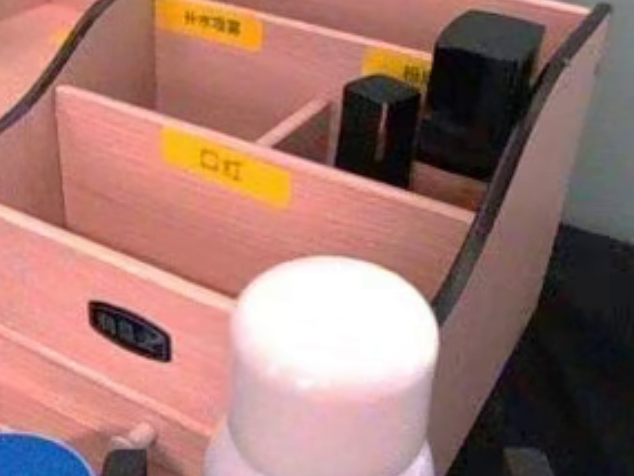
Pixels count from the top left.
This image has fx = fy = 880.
estimated 3D distance, pixel x=279, y=454 to pixel x=488, y=468 (centimetres) = 19
distance camera to pixel x=58, y=87 (centimetres) = 31
real distance pixel x=392, y=54 to pixel x=517, y=125 (centimetres) = 7
